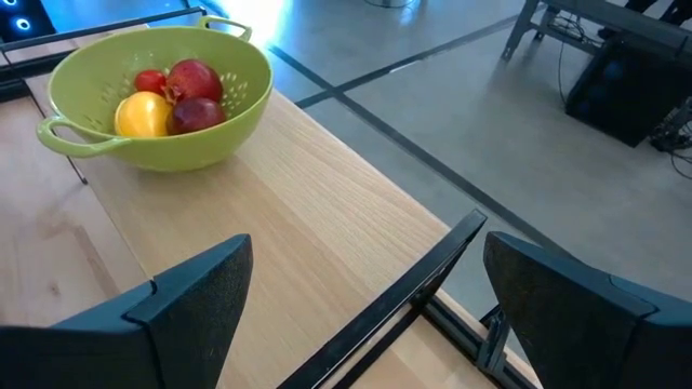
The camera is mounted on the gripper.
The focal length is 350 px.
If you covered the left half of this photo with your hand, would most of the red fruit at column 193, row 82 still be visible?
no

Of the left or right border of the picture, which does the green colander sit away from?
right

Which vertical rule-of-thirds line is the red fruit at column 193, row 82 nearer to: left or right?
left

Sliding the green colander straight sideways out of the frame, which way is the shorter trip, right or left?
left

